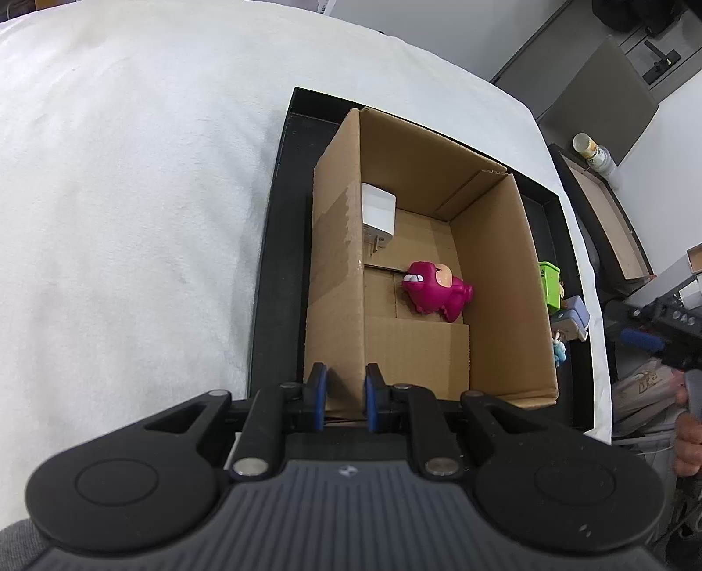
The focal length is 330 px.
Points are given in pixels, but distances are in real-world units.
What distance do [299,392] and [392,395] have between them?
0.031 m

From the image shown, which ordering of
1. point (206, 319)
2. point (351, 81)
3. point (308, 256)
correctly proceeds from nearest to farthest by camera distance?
point (206, 319) < point (308, 256) < point (351, 81)

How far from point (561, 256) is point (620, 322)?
1.192ft

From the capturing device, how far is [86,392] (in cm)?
16.2

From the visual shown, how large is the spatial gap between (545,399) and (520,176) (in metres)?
0.332

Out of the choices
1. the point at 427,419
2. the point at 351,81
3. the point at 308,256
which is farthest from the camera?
the point at 351,81

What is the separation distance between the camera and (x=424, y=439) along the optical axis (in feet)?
0.227

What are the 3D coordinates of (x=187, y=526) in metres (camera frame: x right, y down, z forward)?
(-0.027, 0.039, 0.041)

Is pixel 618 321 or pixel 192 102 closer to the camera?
pixel 192 102

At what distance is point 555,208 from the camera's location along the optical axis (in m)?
0.415

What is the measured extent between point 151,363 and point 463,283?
25.2 centimetres

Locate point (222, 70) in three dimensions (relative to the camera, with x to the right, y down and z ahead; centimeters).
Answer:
(-14.8, -26.8, 30.4)

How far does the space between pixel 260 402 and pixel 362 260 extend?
3.47 inches

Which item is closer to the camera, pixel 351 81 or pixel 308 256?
pixel 308 256

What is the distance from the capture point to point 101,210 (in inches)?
8.02

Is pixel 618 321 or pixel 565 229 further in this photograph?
pixel 618 321

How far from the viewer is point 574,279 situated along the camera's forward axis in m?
0.378

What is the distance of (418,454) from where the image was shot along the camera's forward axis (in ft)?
0.207

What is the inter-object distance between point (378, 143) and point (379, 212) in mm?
58

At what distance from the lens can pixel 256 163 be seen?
0.271m

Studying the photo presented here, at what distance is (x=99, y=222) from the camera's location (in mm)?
201

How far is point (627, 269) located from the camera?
1.904ft

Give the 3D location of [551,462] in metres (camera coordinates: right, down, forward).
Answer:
(0.044, 0.036, 0.054)
